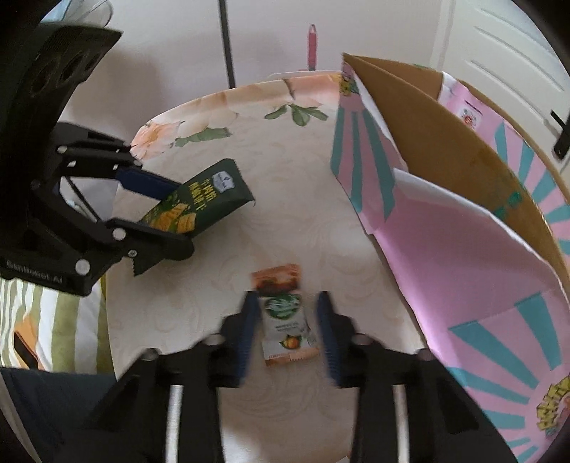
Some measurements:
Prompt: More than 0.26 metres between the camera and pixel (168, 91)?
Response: yes

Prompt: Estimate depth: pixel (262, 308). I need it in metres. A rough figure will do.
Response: Looks like 0.12 metres.

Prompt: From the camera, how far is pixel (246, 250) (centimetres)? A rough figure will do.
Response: About 14 centimetres from the camera.

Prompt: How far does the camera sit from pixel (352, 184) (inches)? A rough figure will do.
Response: 6 inches, roughly.

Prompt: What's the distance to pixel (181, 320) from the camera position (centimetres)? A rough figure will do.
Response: Somewhere near 12 centimetres.

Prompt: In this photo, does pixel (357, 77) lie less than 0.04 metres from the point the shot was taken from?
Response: no

